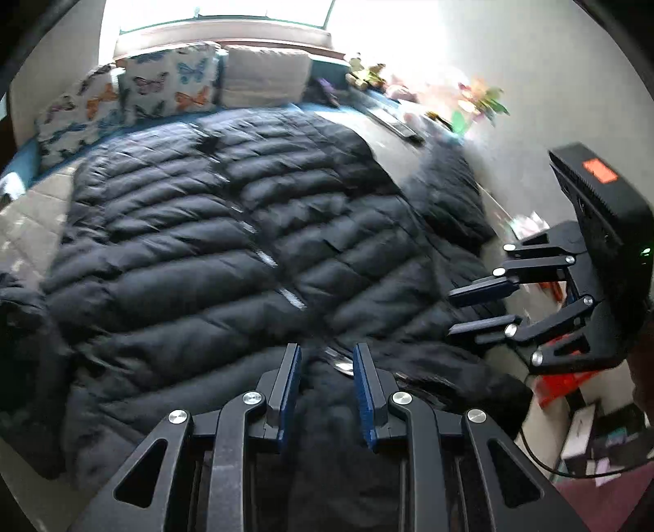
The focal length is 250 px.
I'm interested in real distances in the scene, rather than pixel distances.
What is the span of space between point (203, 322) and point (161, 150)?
266 millimetres

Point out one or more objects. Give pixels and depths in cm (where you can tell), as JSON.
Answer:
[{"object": "large black puffer jacket", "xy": [229, 254], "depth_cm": 20.4}, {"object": "grey quilted mat", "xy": [29, 213]}, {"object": "beige cushion", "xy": [266, 73], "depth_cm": 122.8}]

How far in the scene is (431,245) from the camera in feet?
0.87

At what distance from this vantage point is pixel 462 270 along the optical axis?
0.780ft

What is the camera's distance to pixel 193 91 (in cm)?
104.6

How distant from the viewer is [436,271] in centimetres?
23.7

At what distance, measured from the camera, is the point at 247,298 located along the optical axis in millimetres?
187

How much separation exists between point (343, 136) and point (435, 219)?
0.640 ft

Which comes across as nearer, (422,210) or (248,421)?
(248,421)

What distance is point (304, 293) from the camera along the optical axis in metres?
0.21

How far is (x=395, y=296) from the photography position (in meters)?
0.21

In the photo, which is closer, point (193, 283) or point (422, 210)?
point (193, 283)

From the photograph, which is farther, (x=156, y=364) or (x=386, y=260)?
(x=386, y=260)

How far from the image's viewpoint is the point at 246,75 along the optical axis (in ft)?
3.87

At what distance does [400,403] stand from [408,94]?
217.8 centimetres

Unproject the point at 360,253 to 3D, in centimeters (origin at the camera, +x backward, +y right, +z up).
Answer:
(-23.3, 3.1, 2.8)

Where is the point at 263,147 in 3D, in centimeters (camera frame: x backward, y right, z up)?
(-29.8, -8.7, 18.4)

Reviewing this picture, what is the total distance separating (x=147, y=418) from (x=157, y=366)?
0.118 feet
